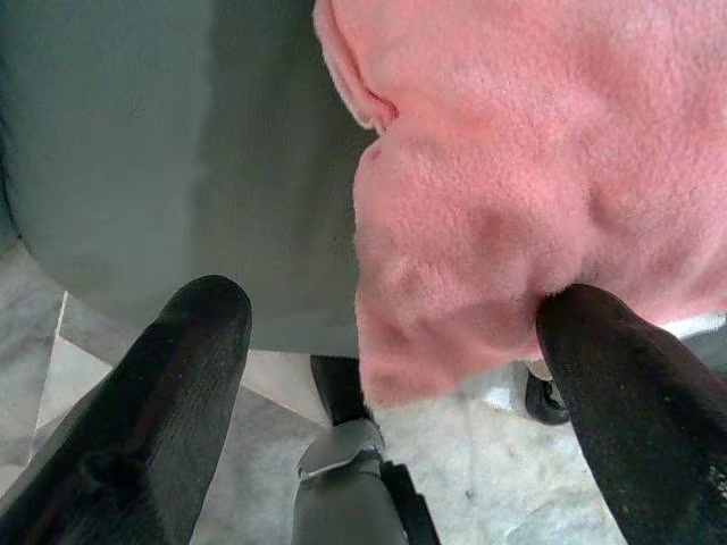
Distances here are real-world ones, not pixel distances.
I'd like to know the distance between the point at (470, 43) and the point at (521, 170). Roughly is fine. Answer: 24 mm
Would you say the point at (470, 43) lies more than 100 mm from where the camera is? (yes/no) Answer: no
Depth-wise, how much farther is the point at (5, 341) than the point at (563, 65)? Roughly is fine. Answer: 584 mm
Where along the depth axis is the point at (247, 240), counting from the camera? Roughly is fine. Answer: 168 mm
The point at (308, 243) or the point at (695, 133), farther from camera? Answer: the point at (308, 243)
